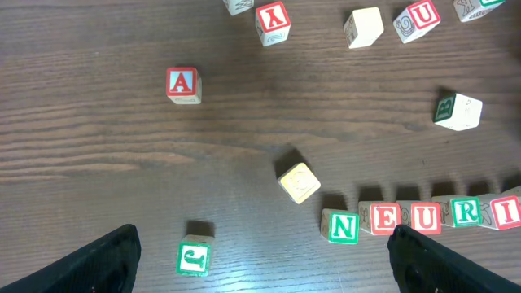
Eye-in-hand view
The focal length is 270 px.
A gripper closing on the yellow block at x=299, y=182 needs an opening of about 1.3 inches.
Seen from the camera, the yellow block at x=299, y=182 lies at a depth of 10.3 inches.
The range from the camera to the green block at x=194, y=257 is 9.8 inches.
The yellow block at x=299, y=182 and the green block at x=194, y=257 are 4.8 inches apart.
